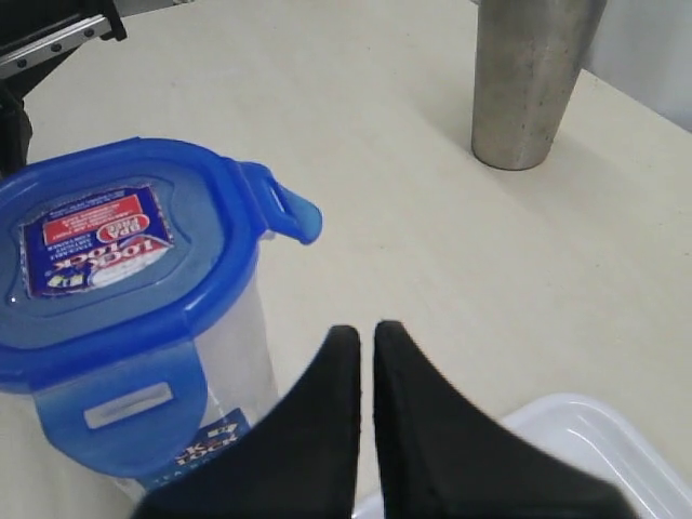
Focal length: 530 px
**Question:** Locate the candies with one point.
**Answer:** not in view

